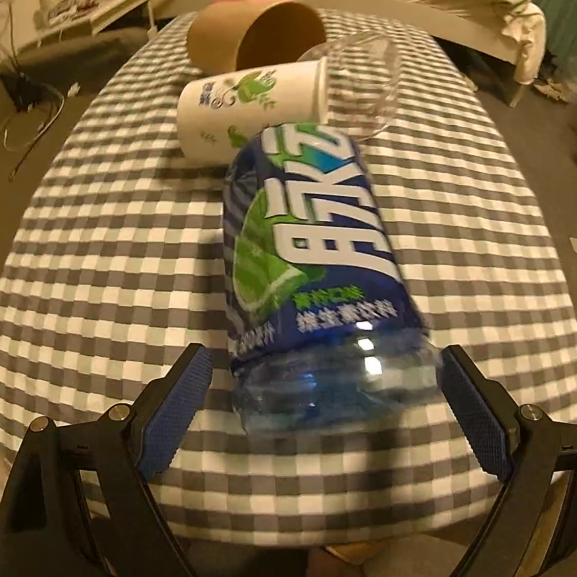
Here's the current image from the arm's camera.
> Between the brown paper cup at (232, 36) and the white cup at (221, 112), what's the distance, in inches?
2.8 in or so.
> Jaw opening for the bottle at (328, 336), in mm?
Looks like 55 mm.
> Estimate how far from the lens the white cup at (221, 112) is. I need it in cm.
That's 14.1 cm.
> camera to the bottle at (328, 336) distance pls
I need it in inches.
Maybe 3.1 in.
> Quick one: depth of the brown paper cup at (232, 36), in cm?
Close to 15.8 cm.
